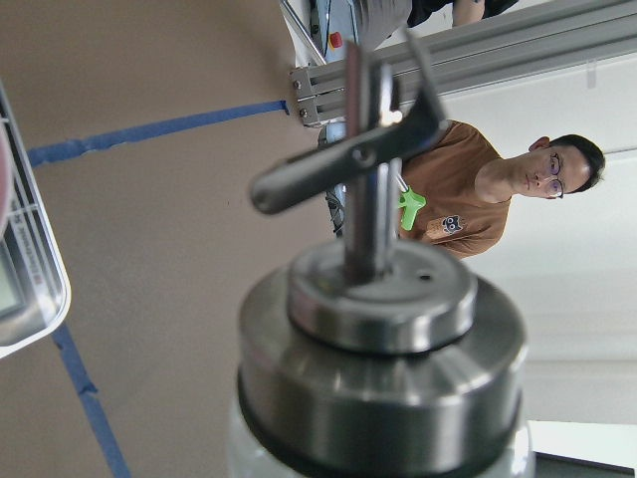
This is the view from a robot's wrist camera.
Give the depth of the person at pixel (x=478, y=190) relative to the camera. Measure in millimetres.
Approx. 1536 mm.
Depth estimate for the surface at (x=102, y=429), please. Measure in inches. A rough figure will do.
Approx. 10 in.
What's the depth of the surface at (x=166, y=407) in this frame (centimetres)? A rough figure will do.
Approx. 31 cm.
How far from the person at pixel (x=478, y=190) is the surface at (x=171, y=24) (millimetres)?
Approx. 1343 mm.
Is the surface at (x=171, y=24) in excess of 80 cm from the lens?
No.
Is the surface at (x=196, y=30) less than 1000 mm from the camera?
Yes.
